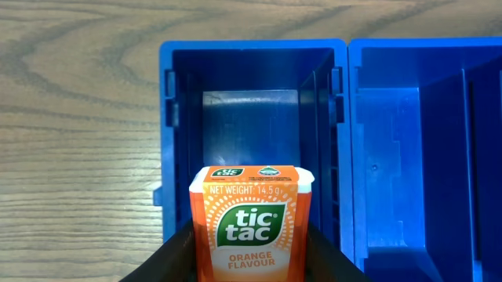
to get to the held orange box near (x=252, y=228), which way does the gripper go and how far on each axis
[mm] Roughly is fine.
3 millimeters to the right, 18 millimeters up and 14 millimeters back
